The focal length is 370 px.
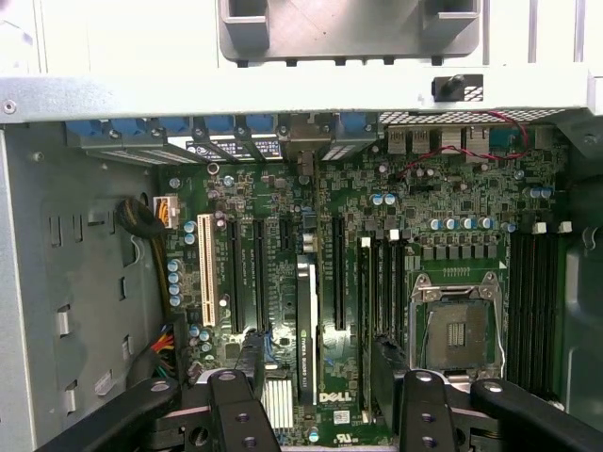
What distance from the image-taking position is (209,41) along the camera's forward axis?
0.974ft

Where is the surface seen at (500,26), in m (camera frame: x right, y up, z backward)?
(0.164, 0.167, -0.301)

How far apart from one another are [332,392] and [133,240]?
0.196 meters

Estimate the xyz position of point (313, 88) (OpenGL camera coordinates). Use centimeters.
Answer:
(0.5, 5.2, -13.6)

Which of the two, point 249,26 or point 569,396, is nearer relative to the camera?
point 249,26

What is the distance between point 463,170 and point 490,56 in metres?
0.101

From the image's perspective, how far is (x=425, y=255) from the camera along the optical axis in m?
0.291

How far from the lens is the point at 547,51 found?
0.995 ft

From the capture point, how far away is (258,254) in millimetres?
289

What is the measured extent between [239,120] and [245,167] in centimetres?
11.1

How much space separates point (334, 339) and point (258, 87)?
0.221 metres

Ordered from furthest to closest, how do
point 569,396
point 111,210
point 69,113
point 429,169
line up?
point 569,396
point 429,169
point 111,210
point 69,113

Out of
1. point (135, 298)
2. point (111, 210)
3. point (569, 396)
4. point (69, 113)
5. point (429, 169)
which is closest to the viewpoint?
point (69, 113)

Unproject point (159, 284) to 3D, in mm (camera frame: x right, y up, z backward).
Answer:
(-111, -43, -292)

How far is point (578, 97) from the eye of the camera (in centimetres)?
13.9

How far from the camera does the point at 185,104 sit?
0.135m

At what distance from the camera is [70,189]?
181 mm

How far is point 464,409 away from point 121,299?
208 millimetres

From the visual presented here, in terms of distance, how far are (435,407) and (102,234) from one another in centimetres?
19.5

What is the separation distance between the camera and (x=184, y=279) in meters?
0.292

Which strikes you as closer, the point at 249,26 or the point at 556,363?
the point at 249,26

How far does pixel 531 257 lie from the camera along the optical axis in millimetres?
295

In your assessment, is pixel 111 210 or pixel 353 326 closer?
pixel 111 210
